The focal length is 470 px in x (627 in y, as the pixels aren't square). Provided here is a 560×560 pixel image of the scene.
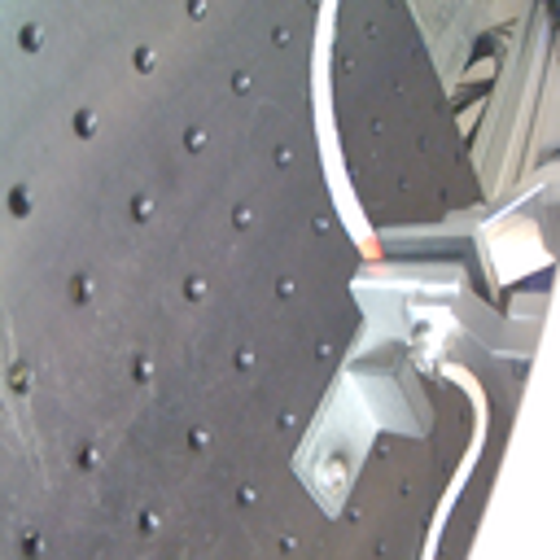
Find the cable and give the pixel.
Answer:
(352, 207)

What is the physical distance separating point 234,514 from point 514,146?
29.0 cm

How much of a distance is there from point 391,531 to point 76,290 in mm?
156

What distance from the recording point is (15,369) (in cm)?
10.9

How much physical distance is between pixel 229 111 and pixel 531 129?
30.3 centimetres

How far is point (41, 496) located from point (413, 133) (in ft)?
0.624

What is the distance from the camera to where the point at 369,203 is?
191mm

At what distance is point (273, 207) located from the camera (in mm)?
160

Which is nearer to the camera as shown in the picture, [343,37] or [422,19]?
[343,37]

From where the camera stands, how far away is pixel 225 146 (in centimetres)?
14.9

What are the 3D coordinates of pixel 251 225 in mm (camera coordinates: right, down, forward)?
(-9, -15, 155)

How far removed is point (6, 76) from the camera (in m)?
0.107

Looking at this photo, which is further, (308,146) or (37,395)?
(308,146)

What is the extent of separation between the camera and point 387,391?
165 mm

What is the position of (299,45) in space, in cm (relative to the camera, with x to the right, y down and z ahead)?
(0.9, -6.8, 16.9)

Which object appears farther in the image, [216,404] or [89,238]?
[216,404]

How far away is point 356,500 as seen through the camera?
18.3 cm

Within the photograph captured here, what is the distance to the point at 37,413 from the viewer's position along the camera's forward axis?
0.111 m
